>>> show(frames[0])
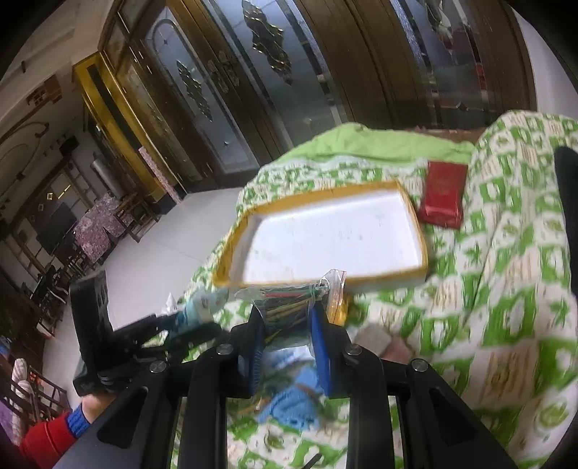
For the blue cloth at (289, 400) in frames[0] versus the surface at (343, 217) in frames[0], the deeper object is the surface at (343, 217) in frames[0].
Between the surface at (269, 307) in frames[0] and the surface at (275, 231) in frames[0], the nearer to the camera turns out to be the surface at (269, 307) in frames[0].
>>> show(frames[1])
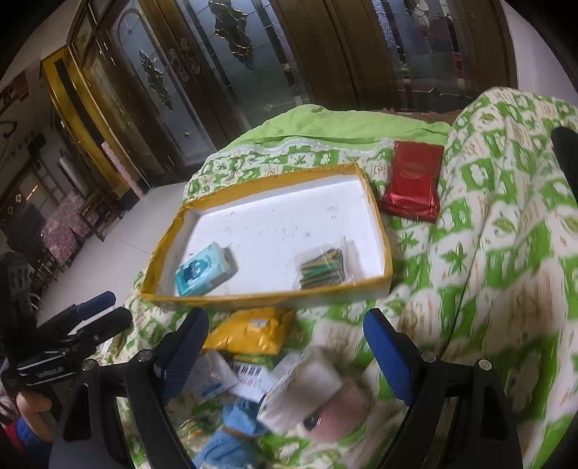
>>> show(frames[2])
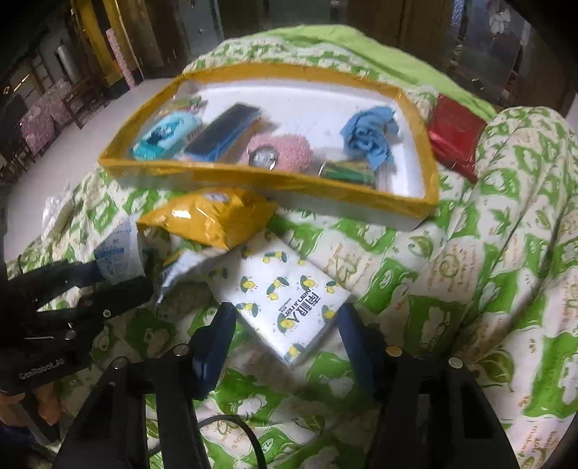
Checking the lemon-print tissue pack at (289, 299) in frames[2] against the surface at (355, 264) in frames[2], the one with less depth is the lemon-print tissue pack at (289, 299) in frames[2].
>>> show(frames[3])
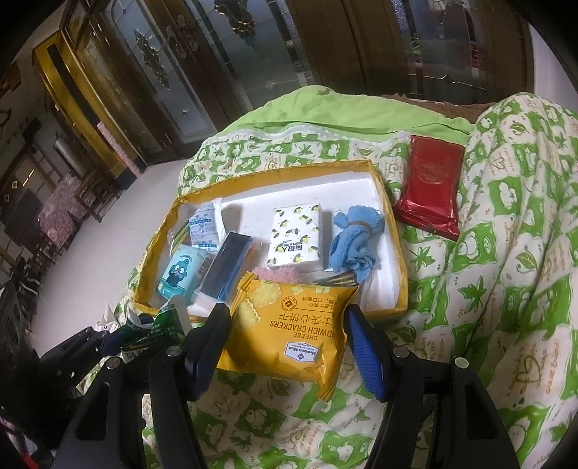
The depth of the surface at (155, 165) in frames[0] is 217.8 centimeters.
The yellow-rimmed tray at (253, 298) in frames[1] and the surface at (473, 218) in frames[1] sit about 20.7 centimeters from each other.
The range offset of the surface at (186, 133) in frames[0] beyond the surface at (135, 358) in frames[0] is 159.6 centimeters.
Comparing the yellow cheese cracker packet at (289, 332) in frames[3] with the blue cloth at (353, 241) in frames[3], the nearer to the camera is the yellow cheese cracker packet.
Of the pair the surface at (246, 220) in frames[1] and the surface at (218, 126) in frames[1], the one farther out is the surface at (218, 126) in frames[1].
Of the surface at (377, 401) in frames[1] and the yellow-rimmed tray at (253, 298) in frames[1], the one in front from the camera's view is the surface at (377, 401) in frames[1].
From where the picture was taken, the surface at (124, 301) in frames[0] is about 155.9 centimeters away.
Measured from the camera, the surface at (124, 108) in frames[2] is 128.7 centimeters away.
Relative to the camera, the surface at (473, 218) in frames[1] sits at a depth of 13.7 centimeters.
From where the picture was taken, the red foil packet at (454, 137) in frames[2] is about 16.3 centimeters away.
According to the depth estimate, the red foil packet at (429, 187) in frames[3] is 20.0 centimeters from the camera.
